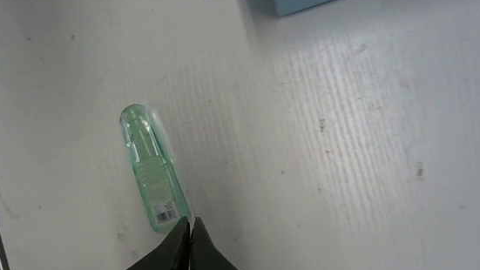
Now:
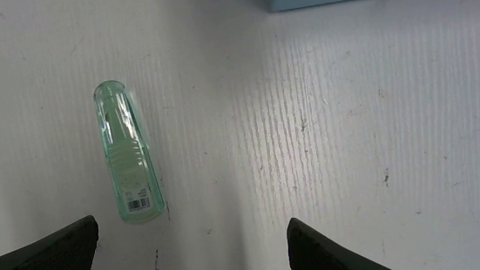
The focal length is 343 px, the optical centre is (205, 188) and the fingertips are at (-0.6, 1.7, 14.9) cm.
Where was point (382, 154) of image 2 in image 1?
[413, 147]
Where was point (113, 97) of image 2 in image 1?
[137, 120]
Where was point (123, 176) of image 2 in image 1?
[150, 191]
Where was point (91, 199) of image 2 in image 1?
[127, 212]
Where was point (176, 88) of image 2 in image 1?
[193, 103]
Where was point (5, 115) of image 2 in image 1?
[51, 145]
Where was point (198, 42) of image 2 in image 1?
[210, 57]
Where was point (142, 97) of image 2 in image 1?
[163, 115]
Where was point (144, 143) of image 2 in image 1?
[168, 158]
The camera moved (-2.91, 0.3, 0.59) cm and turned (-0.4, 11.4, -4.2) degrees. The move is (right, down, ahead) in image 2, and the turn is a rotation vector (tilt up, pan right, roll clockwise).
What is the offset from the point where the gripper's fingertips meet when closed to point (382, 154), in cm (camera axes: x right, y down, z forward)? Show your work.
In image 1: (413, 147)
Lens distortion: small
Corrected for the turn = (413, 147) rotated by (0.4, -11.4, 4.2) degrees = (331, 160)
Disparity in x = 331 - 382 = -51 px
Pixels from centre = 331 - 205 = 126 px
Depth = (focal length · move right - pixels from centre · move ahead) / disparity = (343 · (-2.91) - 126 · 0.59) / (-51) = (-998.13 - 74.34) / (-51) = -1072.47 / (-51) = 21.0 cm
Right of the camera ≈ 11.0 cm
Down from the camera ≈ -2.1 cm
Offset = (right, down, depth) - fingertips = (11.0, -2.1, 21.0) - (-0.6, 1.7, 14.9) = (11.6, -3.8, 6.1) cm
Between the fingers? no
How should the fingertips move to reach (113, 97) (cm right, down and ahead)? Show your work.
In image 1: (137, 120)
Lens distortion: small
Corrected for the turn = (137, 120) rotated by (0.4, -11.4, 4.2) degrees = (68, 106)
Disparity in x = 68 - 113 = -45 px
Pixels from centre = 68 - 205 = -137 px
Depth = (focal length · move right - pixels from centre · move ahead) / disparity = (343 · (-2.91) - (-137) · 0.59) / (-45) = (-998.13 - (-80.83)) / (-45) = -917.3 / (-45) = 20.4 cm
Right of the camera = (x - centre x) · depth / focal length = (113 - 205) · 20.4 / 343 = -5.5 cm
Down from the camera = (y - centre y) · depth / focal length = (97 - 188) · 20.4 / 343 = -5.4 cm
Offset = (right, down, depth) - fingertips = (-5.5, -5.4, 20.4) - (-0.6, 1.7, 14.9) = (-4.9, -7.1, 5.5) cm
Between the fingers? no
